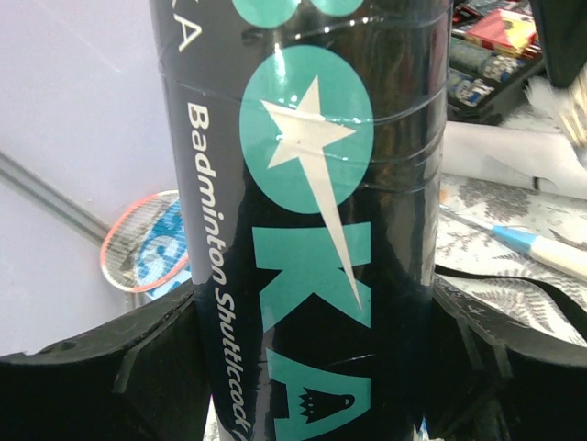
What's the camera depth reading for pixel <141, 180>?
76.5 centimetres

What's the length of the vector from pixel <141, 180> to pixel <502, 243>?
62.8 centimetres

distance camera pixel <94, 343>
7.8 centimetres

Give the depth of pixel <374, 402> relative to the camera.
9.1 centimetres

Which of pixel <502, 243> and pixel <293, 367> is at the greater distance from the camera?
pixel <502, 243>

